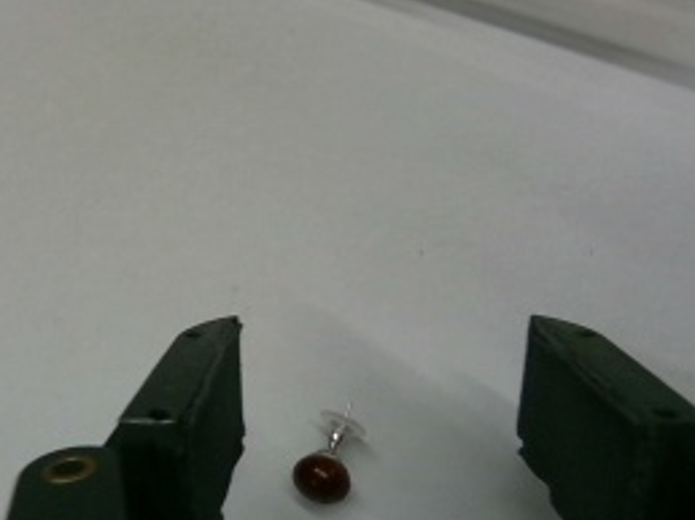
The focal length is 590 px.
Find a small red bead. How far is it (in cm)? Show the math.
Pixel: (321, 475)
Edge pixels: (294, 478), (348, 478)
Size in the image = 348 - 294 = 54 px
Actual size: about 1.1 cm
Distance = focal length * actual size / size in the image = 590 * 1.1 / 54 = 12.0 cm
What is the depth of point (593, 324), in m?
0.128
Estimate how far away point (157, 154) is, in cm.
17.6
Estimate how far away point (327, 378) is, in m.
0.132
